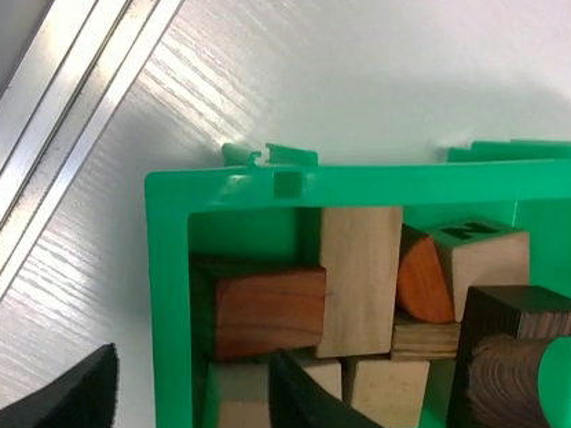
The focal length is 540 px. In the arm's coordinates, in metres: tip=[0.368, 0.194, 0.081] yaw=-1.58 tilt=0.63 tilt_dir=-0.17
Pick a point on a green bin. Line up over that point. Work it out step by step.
Green bin: at (568, 194)
Spot straight below the gripper: (189, 354)
Offset right in the image: about 0.103 m
Offset up in the image: about 0.045 m
Image right, in the arm's axes = (cos(yaw), sin(yaw)) = (cos(-1.58), sin(-1.58)) = (-0.009, -1.000)
Image up, in the arm's axes = (-sin(yaw), cos(yaw)) = (1.000, -0.009)
Move = offset right * image right + offset up * image up = 0.103 * (-0.009, -1.000) + 0.045 * (1.000, -0.009) = (0.044, -0.103) m
New position = tip + move = (0.368, 0.194) + (0.044, -0.103) = (0.412, 0.091) m
Distance to move = sqrt(0.044^2 + (-0.103)^2) = 0.112 m
Lined up before moving (within 0.02 m)? 0.112 >= 0.02, so no
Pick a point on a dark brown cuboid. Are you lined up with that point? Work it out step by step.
Dark brown cuboid: at (511, 325)
Spot straight below the gripper: (189, 354)
Offset right in the image: about 0.109 m
Offset up in the image: about 0.000 m
Image right, in the arm's axes = (cos(yaw), sin(yaw)) = (cos(-1.58), sin(-1.58)) = (-0.009, -1.000)
Image up, in the arm's axes = (-sin(yaw), cos(yaw)) = (1.000, -0.009)
Move = offset right * image right + offset up * image up = 0.109 * (-0.009, -1.000) + 0.000 * (1.000, -0.009) = (-0.001, -0.109) m
New position = tip + move = (0.368, 0.194) + (-0.001, -0.109) = (0.367, 0.085) m
Distance to move = sqrt((-0.001)^2 + (-0.109)^2) = 0.109 m
Lined up (within 0.02 m)? 0.109 >= 0.02, so no
